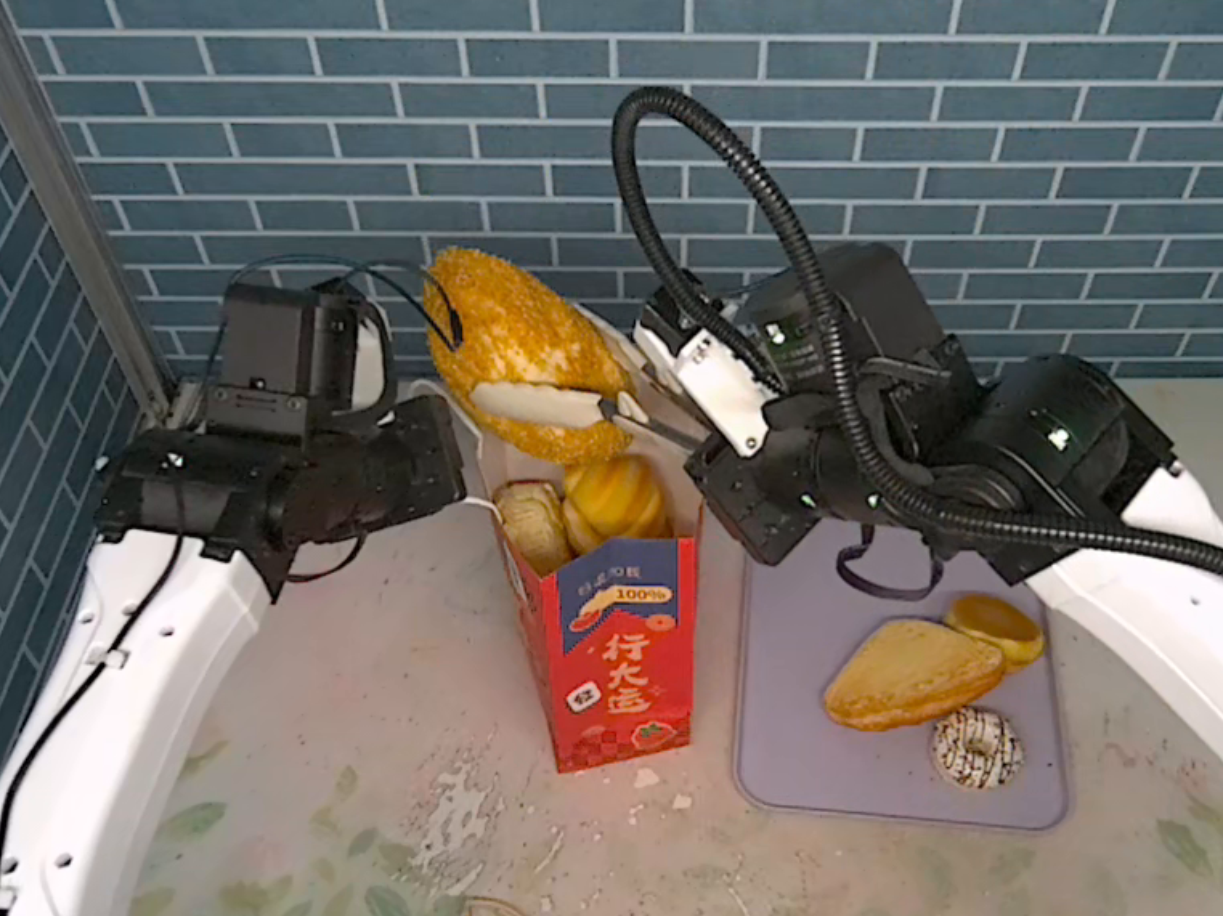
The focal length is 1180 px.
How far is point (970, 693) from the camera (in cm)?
94.5
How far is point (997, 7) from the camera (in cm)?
96.4
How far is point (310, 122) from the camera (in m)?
1.052
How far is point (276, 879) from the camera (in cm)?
90.9
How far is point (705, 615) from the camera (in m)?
1.058
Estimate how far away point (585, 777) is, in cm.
95.3
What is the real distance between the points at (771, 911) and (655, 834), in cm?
10.8
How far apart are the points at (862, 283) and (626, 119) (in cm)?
11.6
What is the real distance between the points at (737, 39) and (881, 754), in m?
0.605
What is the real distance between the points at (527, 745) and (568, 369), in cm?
36.3
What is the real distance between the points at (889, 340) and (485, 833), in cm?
60.6
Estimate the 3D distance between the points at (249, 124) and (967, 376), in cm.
79.3
